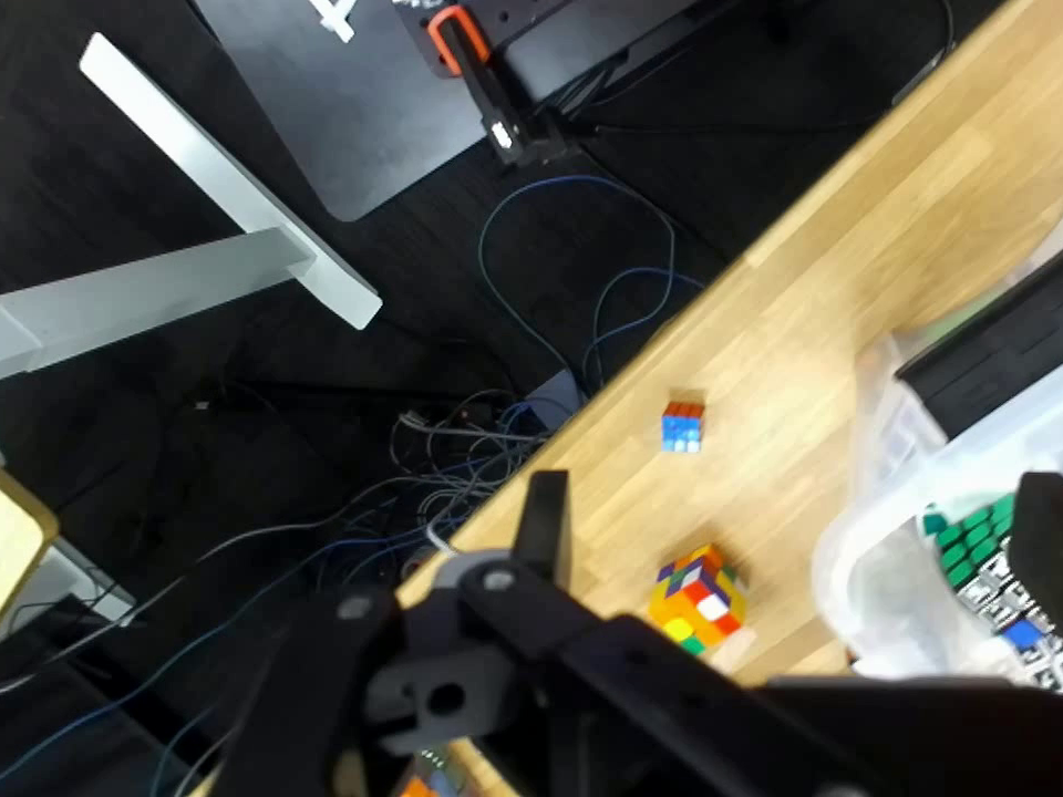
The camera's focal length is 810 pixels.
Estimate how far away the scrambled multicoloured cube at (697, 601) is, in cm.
64.3
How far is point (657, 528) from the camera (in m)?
0.69
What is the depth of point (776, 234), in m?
0.59
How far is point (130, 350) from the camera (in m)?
1.66
